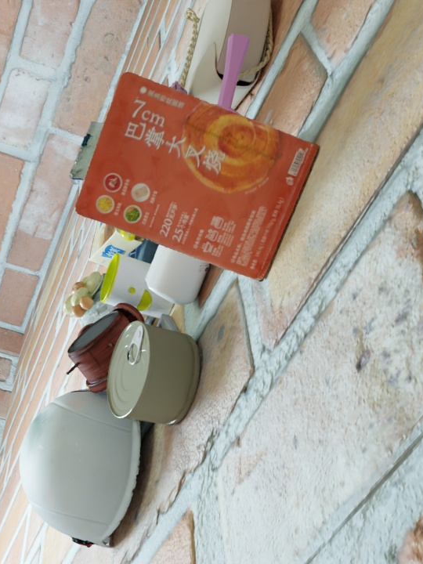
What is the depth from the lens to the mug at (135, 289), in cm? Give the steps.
Edge pixels: (101, 285), (173, 306)
Physical size across the view ≈ 12.0 cm
Apparent size = √((173 − 101)² + (306 − 285)²) = 75 px
Focal length ≈ 720 px
Distance from the camera = focal length × physical size ÷ apparent size = 720 × 12.0 ÷ 75 = 115.2 cm
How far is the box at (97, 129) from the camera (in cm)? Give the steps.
Edge pixels: (70, 172), (178, 82)
Physical size across the view ≈ 20.7 cm
Apparent size = √((178 − 70)² + (172 − 82)²) = 141 px
Distance from the camera = focal length × physical size ÷ apparent size = 720 × 20.7 ÷ 141 = 105.7 cm
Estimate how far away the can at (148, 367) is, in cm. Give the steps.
Edge pixels: (153, 326), (153, 423)
Physical size across the view ≈ 12.8 cm
Apparent size = 423 − 326 = 97 px
Distance from the camera = focal length × physical size ÷ apparent size = 720 × 12.8 ÷ 97 = 95.0 cm
